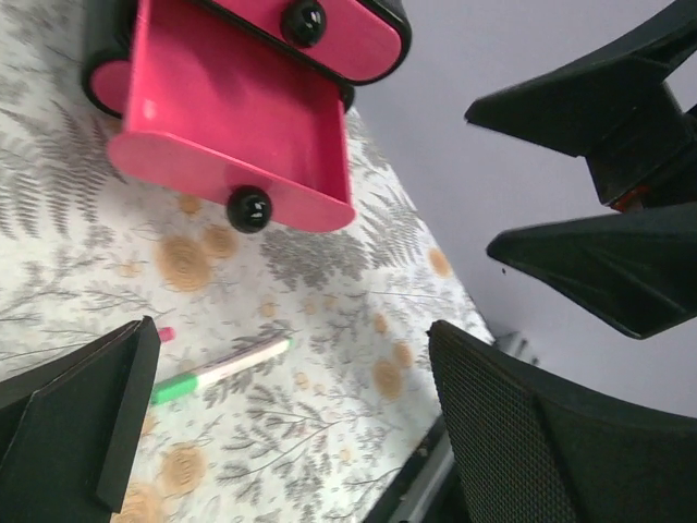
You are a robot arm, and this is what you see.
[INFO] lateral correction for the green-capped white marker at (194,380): left
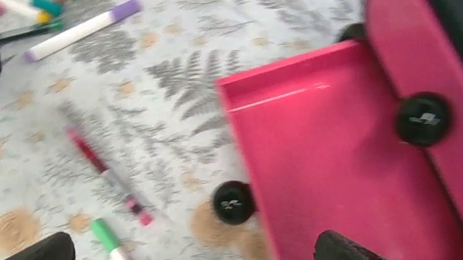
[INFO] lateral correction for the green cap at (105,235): left
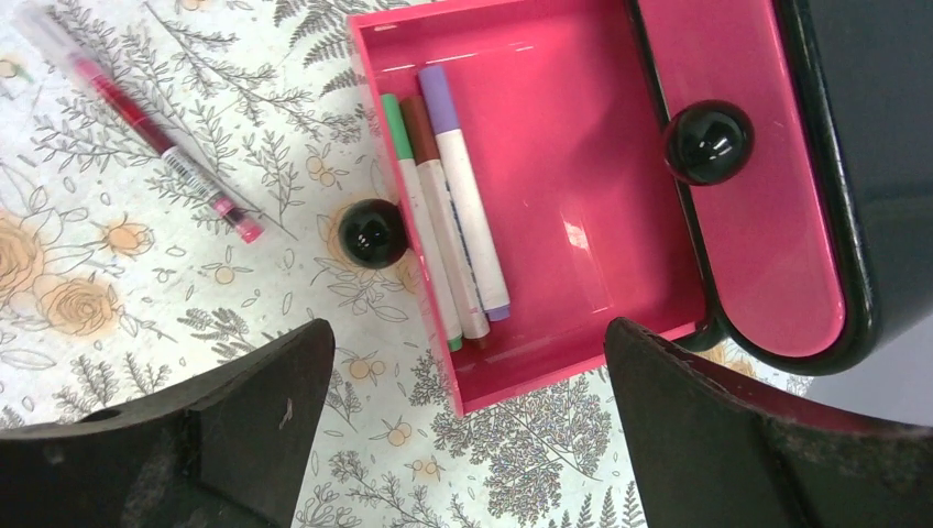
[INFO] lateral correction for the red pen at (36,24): left
